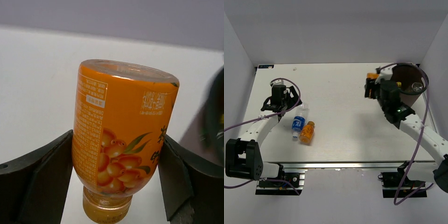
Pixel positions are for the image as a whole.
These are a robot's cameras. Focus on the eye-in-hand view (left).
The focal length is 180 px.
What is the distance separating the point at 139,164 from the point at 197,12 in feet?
1.598

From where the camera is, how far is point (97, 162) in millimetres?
103

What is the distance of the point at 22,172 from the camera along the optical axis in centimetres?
7.3

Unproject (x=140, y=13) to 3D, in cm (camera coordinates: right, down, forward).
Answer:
(7.7, -26.4, 48.5)

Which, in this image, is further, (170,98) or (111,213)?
(111,213)

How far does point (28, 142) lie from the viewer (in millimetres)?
416

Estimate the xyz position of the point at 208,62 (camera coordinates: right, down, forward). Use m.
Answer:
(0.268, -0.138, 0.489)

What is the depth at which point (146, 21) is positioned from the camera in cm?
50.3

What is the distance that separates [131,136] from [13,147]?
1.297 ft

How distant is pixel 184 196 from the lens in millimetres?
77

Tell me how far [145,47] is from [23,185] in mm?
514

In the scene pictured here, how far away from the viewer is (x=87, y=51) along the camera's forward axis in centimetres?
52.5

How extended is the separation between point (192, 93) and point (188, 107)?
0.133ft

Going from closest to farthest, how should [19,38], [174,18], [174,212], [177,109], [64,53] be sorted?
1. [174,212]
2. [177,109]
3. [174,18]
4. [64,53]
5. [19,38]

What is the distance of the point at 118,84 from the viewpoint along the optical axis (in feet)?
0.282

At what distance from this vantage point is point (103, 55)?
20.31 inches

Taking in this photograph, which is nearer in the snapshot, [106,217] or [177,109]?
[106,217]
